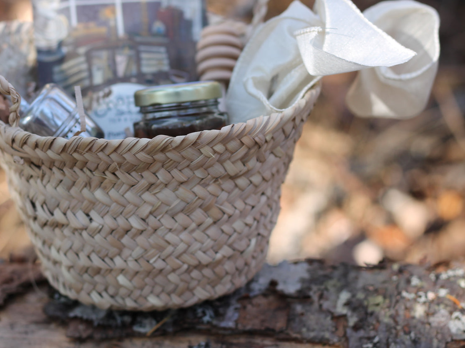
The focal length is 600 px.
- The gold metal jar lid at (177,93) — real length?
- Around 1.9 inches
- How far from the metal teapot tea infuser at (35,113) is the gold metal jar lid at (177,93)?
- Around 3.1 inches
